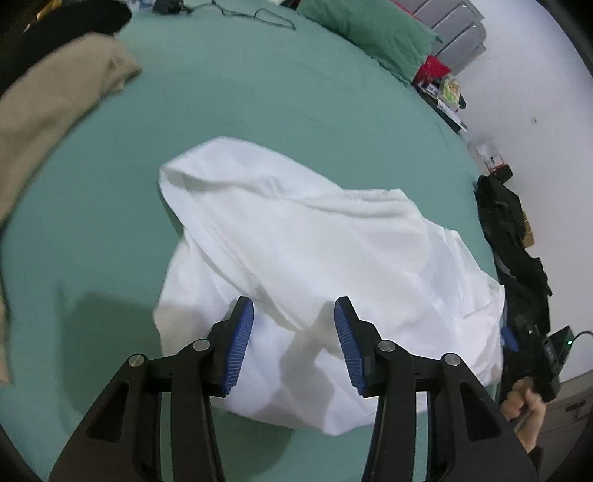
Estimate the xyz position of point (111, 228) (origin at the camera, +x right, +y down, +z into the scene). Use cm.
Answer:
(-10.1, -0.8, 9.5)

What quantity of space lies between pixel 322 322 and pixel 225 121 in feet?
0.552

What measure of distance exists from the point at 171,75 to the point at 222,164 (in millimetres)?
140

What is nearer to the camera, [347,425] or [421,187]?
[347,425]

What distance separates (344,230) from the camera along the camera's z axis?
0.159 metres

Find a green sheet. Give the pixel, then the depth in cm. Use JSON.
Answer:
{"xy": [304, 96], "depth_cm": 23.9}

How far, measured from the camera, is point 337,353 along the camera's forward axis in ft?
0.416

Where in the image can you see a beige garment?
(48, 99)

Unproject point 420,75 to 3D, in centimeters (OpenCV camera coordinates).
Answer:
(62.9, -83.1, 77.8)

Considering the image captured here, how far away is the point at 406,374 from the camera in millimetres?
56

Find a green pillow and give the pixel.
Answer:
(366, 26)

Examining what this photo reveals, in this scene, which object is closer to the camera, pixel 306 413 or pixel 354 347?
pixel 354 347

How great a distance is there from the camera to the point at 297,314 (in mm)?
126

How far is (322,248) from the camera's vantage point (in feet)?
0.488

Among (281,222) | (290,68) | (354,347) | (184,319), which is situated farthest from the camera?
(290,68)

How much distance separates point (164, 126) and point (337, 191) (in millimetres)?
144

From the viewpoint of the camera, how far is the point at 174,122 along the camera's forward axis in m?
0.140

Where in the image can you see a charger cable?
(256,14)

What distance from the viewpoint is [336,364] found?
0.124 m

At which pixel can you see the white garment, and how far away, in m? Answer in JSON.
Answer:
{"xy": [315, 252], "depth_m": 0.145}

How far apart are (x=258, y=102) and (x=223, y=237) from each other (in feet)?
0.500

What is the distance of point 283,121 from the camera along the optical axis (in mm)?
198
